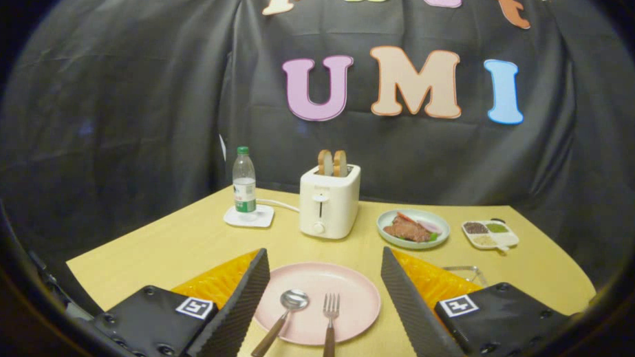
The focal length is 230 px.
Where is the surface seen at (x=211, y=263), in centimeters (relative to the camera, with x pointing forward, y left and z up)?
(40.4, 22.3, -20.6)

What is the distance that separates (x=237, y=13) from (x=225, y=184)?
39.25 inches

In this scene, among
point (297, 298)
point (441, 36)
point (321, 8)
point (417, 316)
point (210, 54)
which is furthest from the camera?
point (210, 54)

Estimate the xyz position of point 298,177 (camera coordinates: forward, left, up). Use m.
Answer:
(0.938, 0.081, 0.006)

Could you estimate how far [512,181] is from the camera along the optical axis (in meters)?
0.654

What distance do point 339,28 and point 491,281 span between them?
106.3 cm

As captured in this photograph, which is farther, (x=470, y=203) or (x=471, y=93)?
(x=470, y=203)

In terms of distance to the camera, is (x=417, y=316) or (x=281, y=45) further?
(x=281, y=45)

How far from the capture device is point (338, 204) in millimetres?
491

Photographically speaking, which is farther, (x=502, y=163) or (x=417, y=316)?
(x=502, y=163)

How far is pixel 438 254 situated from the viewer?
440mm

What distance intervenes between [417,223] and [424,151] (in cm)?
37.6

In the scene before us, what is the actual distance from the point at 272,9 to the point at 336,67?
52.2 centimetres

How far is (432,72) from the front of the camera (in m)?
0.664

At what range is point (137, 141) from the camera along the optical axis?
2.188 ft

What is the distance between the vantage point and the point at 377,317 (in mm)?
281

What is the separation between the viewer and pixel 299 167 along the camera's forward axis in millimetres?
926

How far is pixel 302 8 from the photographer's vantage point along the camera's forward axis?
2.383ft

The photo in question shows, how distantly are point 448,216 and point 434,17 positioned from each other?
0.887m

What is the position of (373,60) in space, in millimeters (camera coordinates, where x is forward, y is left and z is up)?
(718, -209, 510)

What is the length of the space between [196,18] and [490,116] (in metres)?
1.361

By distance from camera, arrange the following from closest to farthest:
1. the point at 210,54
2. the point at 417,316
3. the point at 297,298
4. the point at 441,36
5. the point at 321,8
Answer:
the point at 417,316
the point at 297,298
the point at 441,36
the point at 321,8
the point at 210,54

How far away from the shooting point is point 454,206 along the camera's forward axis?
704 millimetres
